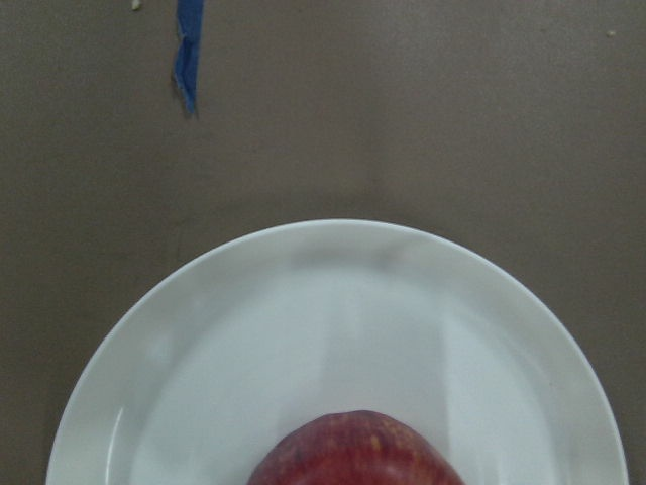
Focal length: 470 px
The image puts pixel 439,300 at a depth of 0.163 metres.
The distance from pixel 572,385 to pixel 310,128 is 0.127 metres.
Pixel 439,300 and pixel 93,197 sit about 0.129 metres from each other.
